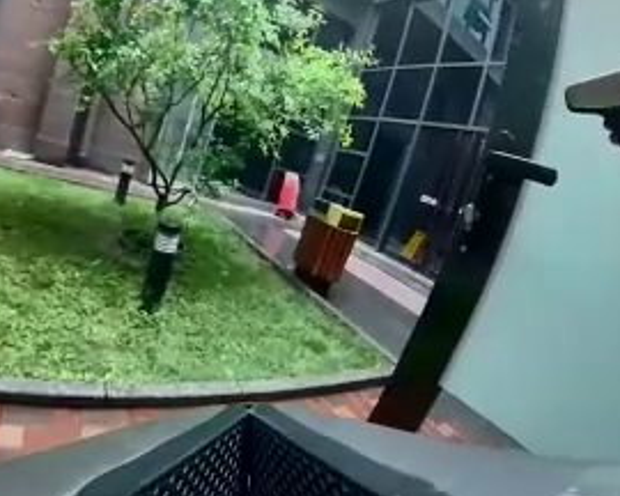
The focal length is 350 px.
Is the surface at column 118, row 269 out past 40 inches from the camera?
yes
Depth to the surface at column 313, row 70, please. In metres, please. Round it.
2.56 metres
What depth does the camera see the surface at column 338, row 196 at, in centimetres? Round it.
695 centimetres
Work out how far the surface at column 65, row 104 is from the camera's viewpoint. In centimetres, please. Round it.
413 centimetres
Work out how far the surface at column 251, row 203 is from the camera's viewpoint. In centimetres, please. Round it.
661 centimetres
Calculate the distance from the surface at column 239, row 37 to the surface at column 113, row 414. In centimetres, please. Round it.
218 centimetres
